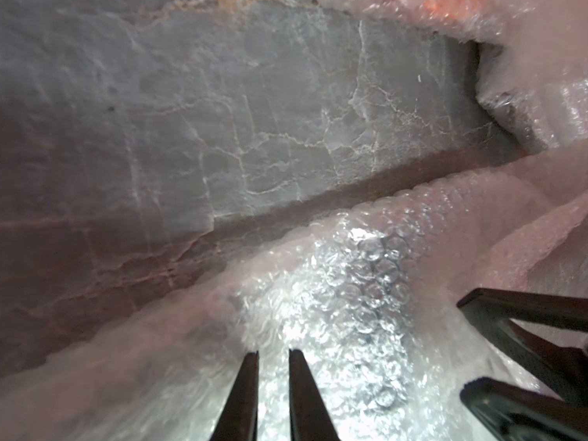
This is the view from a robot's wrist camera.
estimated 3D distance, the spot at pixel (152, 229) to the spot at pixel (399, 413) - 13.9 cm
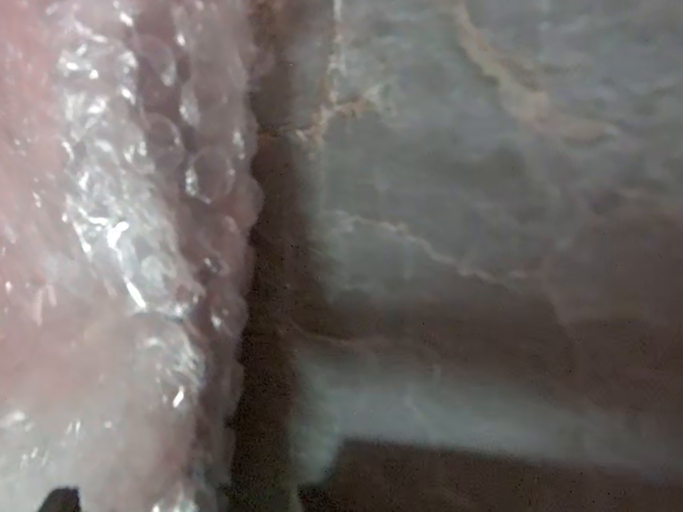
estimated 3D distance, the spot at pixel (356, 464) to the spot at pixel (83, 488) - 5.2 cm
